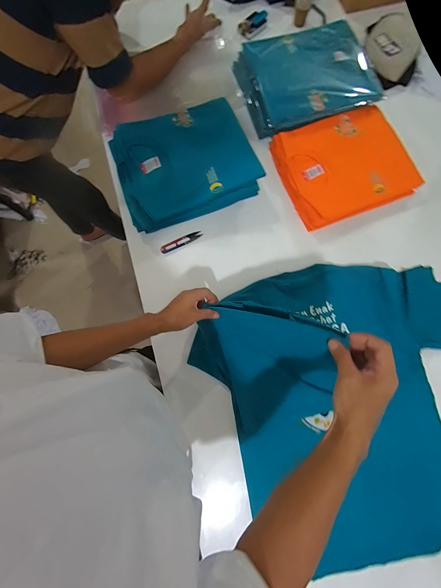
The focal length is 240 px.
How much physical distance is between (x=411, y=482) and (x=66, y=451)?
700mm

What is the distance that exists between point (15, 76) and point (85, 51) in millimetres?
186

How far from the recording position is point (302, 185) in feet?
2.162

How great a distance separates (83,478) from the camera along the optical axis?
0.239 m

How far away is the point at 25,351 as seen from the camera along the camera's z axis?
1.025 ft

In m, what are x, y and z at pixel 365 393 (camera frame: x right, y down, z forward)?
(0.189, 0.130, 0.312)

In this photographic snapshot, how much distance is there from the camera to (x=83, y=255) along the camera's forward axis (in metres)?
1.545

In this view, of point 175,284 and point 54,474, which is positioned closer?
point 54,474

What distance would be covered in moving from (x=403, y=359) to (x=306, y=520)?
0.474 metres

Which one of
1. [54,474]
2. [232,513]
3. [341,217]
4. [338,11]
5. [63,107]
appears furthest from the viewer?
[338,11]

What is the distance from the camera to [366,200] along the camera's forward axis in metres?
0.642

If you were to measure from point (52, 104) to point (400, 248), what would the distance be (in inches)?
41.75

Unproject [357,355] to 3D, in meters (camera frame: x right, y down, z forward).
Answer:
(0.225, 0.101, 0.393)

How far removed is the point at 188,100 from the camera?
82.1 centimetres

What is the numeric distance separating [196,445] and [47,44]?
40.32 inches

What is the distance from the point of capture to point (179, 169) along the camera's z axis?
62.8cm

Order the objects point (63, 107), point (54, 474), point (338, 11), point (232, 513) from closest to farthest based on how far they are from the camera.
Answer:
point (54, 474)
point (232, 513)
point (63, 107)
point (338, 11)

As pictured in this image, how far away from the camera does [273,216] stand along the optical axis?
0.672 meters

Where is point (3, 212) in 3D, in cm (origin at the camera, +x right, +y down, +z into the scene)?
(-140.0, -53.1, 155.7)

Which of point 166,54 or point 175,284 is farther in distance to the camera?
point 166,54

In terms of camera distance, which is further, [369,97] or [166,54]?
[166,54]

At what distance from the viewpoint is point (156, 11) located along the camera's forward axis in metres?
0.772

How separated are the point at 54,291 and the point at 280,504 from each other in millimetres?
1740
